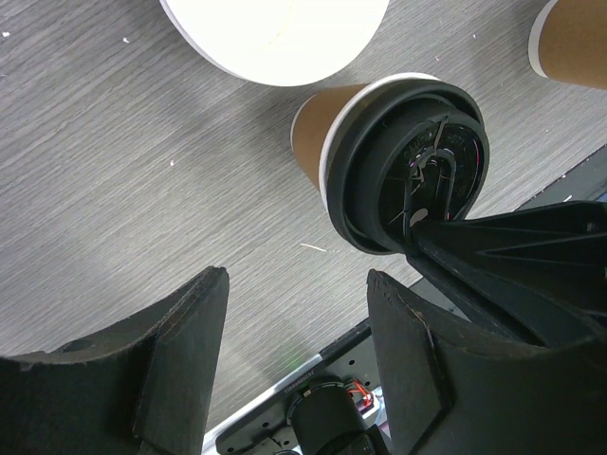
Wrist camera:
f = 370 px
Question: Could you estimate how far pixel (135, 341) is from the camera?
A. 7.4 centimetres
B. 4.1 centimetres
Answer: A

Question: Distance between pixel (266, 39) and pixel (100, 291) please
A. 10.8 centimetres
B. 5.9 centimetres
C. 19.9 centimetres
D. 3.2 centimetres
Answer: C

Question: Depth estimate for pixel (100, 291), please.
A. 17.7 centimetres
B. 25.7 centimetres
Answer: B

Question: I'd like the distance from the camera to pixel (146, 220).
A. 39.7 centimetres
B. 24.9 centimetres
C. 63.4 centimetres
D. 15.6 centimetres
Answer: B

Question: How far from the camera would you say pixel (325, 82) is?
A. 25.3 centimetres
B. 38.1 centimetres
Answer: A

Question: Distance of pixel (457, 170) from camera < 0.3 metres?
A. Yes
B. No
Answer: A

